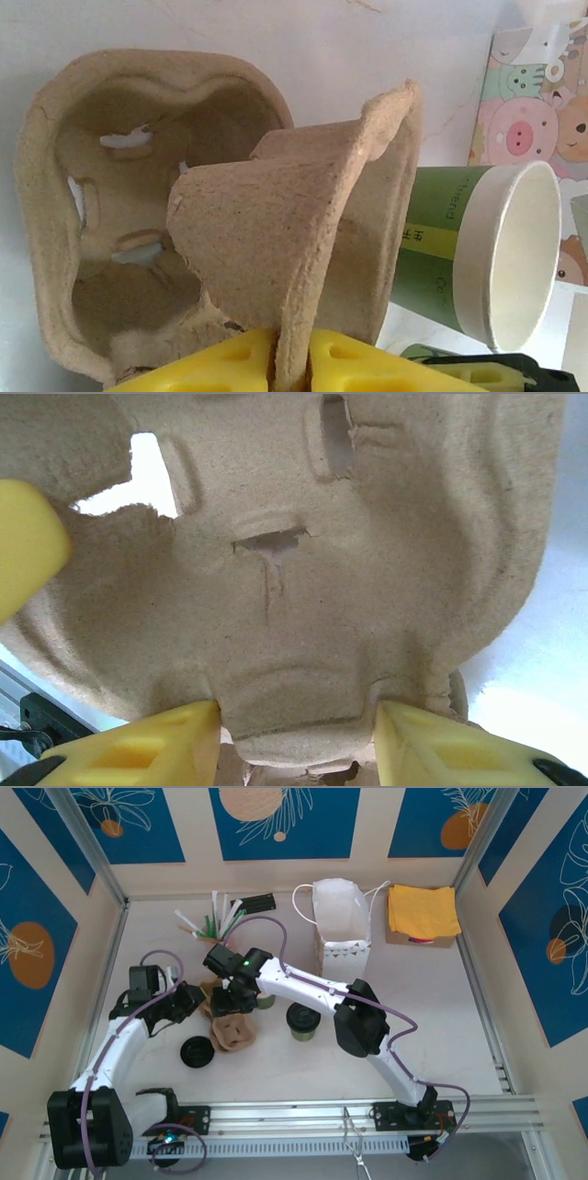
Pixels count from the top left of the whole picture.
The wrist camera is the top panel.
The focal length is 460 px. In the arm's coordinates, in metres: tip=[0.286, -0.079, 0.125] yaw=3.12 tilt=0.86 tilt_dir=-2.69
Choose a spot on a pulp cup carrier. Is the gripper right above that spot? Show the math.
Pulp cup carrier: pixel (306, 220)
Going straight down, the gripper lands at: (83, 259)
Offset right in the image ≈ -0.003 m
Offset up in the image ≈ 0.029 m
Image right, in the arm's axes = (cos(yaw), sin(yaw)) = (cos(3.12), sin(3.12)) = (-1.000, 0.022)
Image up, in the arm's axes = (-sin(yaw), cos(yaw)) = (-0.022, -1.000)
Move = offset right * image right + offset up * image up = -0.003 * (-1.000, 0.022) + 0.029 * (-0.022, -1.000) = (0.002, -0.029) m
Target = tip + move = (0.286, -0.079) + (0.002, -0.029) = (0.288, -0.108) m
Distance to move = sqrt(0.002^2 + (-0.029)^2) = 0.029 m
Lined up (within 0.02 m)? 0.029 >= 0.02, so no
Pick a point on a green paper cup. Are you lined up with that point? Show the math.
Green paper cup: pixel (489, 255)
Going straight down, the gripper lands at: (83, 259)
Offset right in the image ≈ 0.108 m
Offset up in the image ≈ -0.001 m
Image right, in the arm's axes = (cos(yaw), sin(yaw)) = (cos(3.12), sin(3.12)) = (-1.000, 0.022)
Image up, in the arm's axes = (-sin(yaw), cos(yaw)) = (-0.022, -1.000)
Move = offset right * image right + offset up * image up = 0.108 * (-1.000, 0.022) + (-0.001) * (-0.022, -1.000) = (-0.108, 0.003) m
Target = tip + move = (0.286, -0.079) + (-0.108, 0.003) = (0.178, -0.076) m
Distance to move = sqrt((-0.108)^2 + 0.003^2) = 0.108 m
Lined up (within 0.02 m)? 0.108 >= 0.02, so no
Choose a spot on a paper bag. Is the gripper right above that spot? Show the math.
Paper bag: pixel (571, 103)
Going straight down, the gripper lands at: (83, 259)
Offset right in the image ≈ 0.345 m
Offset up in the image ≈ 0.067 m
Image right, in the arm's axes = (cos(yaw), sin(yaw)) = (cos(3.12), sin(3.12)) = (-1.000, 0.022)
Image up, in the arm's axes = (-sin(yaw), cos(yaw)) = (-0.022, -1.000)
Move = offset right * image right + offset up * image up = 0.345 * (-1.000, 0.022) + 0.067 * (-0.022, -1.000) = (-0.346, -0.059) m
Target = tip + move = (0.286, -0.079) + (-0.346, -0.059) = (-0.060, -0.138) m
Distance to move = sqrt((-0.346)^2 + (-0.059)^2) = 0.351 m
Lined up (within 0.02 m)? 0.351 >= 0.02, so no
